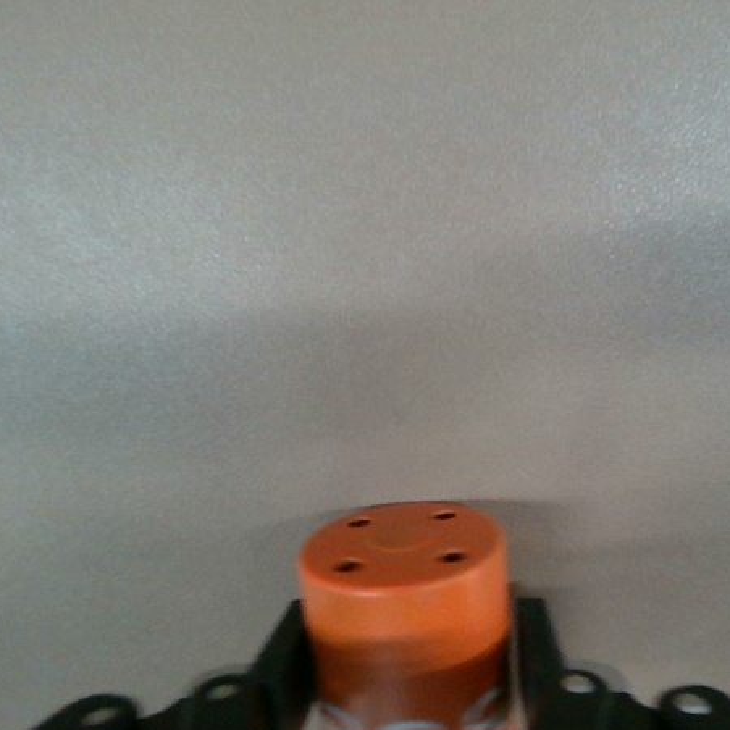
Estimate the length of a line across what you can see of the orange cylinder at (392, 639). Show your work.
Real size ~ 4.1 cm
Endpoints: (312, 642), (509, 637)
Size in the image = sqrt((509 - 312)**2 + (642 - 637)**2) = 197 px
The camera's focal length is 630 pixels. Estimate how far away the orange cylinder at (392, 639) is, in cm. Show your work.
Distance from the camera = focal length * real size / size in the image = 630 * 4.1 / 197 = 13.1 cm
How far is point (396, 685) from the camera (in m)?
0.12
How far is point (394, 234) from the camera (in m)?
0.14
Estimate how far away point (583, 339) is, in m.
0.15
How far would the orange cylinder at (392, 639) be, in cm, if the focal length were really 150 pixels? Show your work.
Distance from the camera = focal length * real size / size in the image = 150 * 4.1 / 197 = 3.1 cm
